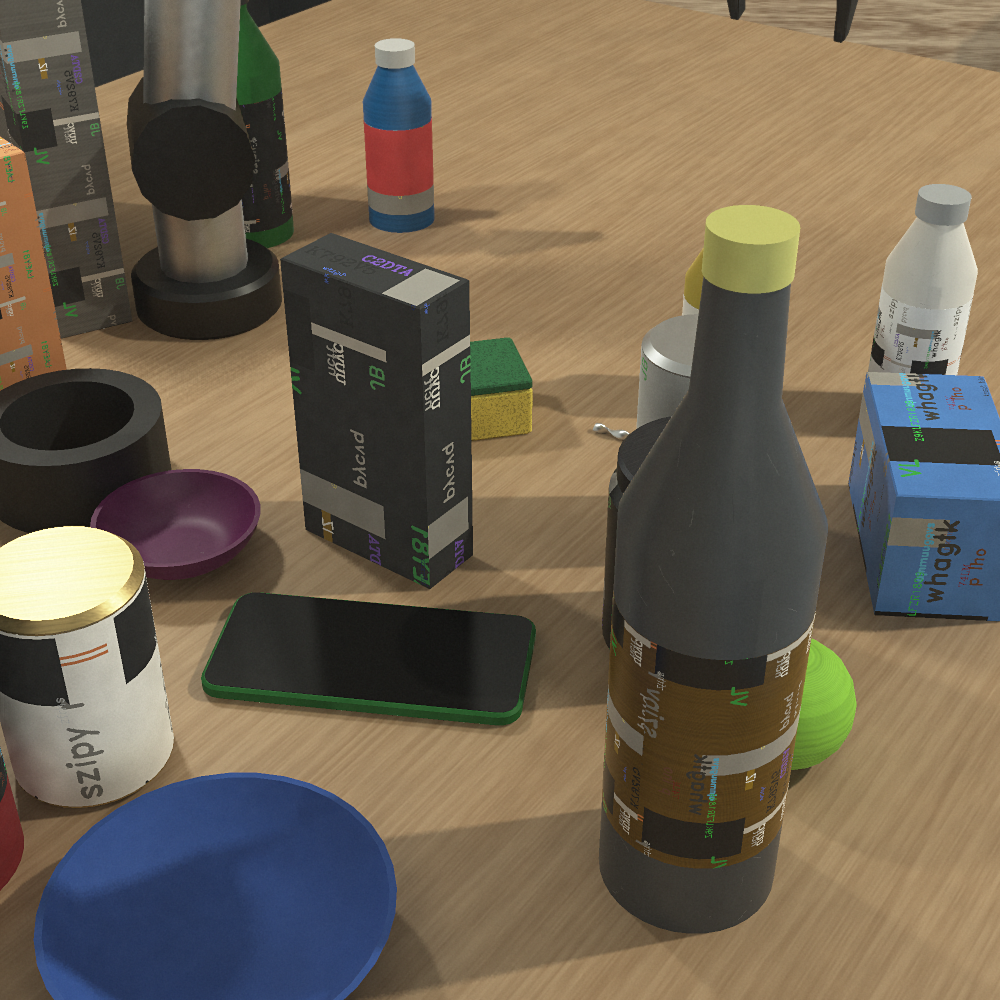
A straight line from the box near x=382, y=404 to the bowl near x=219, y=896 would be 26 cm long.
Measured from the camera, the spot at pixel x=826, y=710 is 66 cm away.
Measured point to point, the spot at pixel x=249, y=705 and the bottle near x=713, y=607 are 30 cm apart.
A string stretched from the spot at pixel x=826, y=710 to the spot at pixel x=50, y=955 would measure 34 cm.
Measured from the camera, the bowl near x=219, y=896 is 63 cm away.
